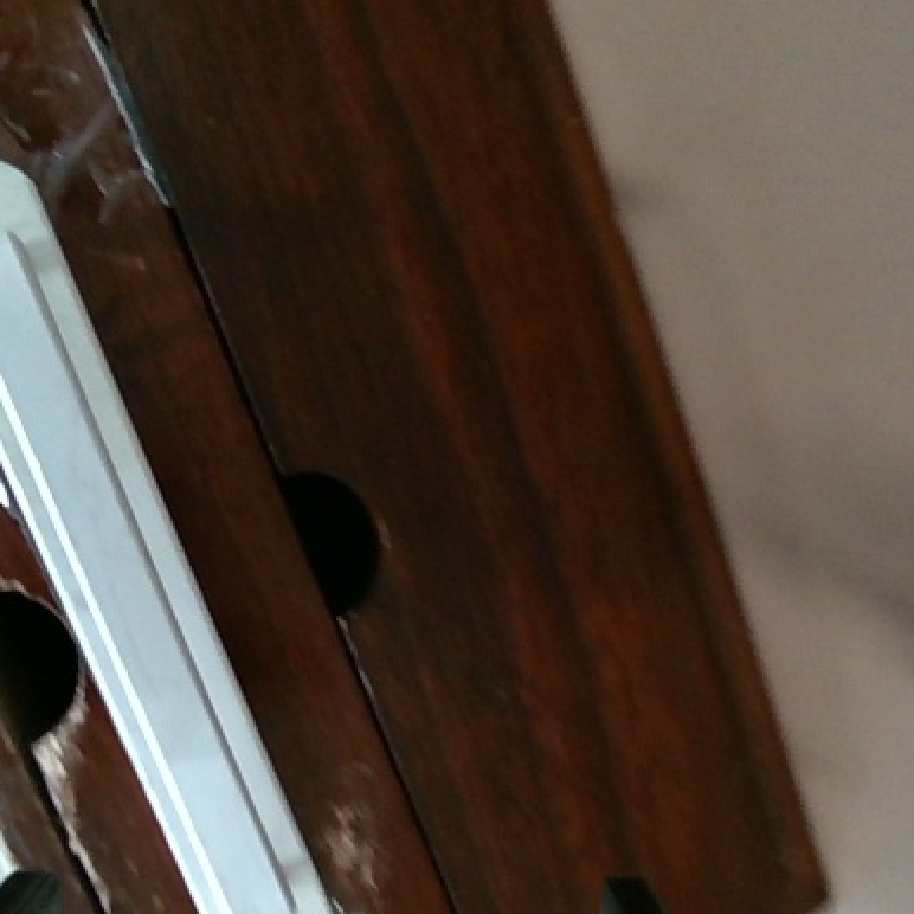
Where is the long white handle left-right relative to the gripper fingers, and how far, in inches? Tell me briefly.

Best guess: 2.0 in left.

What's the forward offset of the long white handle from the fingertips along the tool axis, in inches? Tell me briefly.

2.0 in.

